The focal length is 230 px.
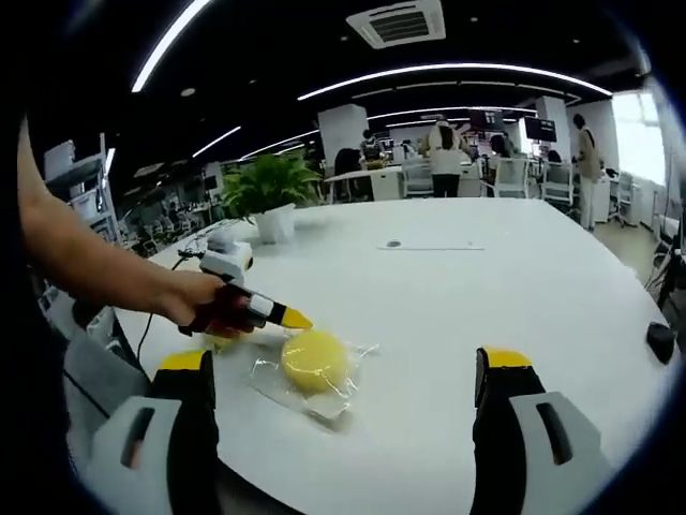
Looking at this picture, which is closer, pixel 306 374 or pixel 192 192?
pixel 306 374

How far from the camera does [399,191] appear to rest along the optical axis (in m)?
3.047

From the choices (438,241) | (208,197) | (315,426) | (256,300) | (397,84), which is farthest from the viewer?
(208,197)

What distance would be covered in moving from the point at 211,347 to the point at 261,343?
10.7 cm

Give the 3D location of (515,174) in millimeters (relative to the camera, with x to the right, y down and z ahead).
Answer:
(1872, -866, 1852)

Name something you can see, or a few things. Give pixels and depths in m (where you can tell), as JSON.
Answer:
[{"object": "yellow block", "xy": [313, 361], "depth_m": 0.247}, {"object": "clear bag", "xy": [311, 388]}, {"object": "white bench", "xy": [482, 290], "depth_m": 0.354}]

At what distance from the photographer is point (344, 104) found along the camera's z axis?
15.041 ft

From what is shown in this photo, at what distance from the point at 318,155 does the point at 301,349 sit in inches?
222.71

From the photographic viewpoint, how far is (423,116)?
4.927 metres

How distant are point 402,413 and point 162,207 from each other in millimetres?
6458

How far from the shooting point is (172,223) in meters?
4.473

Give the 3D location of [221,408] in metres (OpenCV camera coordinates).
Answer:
(-0.168, 0.211, 0.219)

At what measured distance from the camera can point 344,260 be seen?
582 millimetres

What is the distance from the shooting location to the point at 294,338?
28.9 cm

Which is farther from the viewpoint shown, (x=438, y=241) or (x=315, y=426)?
(x=438, y=241)

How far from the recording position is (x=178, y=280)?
22.9 cm

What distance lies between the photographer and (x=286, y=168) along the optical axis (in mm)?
738

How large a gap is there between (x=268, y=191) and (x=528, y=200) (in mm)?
1149
